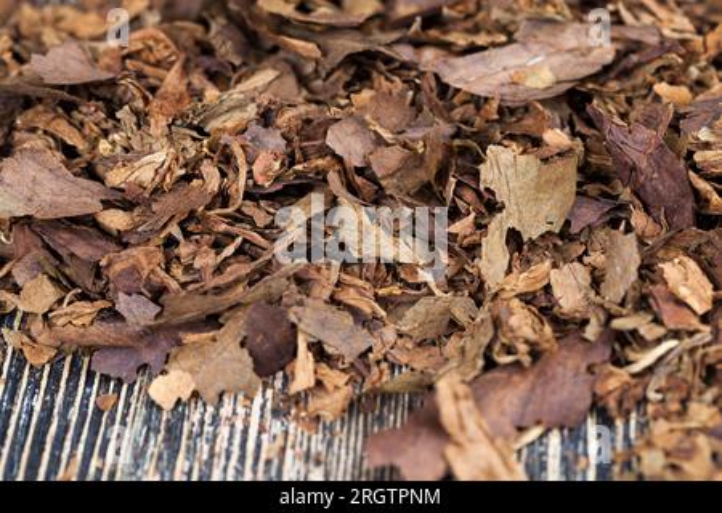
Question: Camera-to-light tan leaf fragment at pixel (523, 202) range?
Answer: 155mm.

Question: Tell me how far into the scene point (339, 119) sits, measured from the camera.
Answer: 162mm.

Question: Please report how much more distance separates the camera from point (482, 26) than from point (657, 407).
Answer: 39mm.

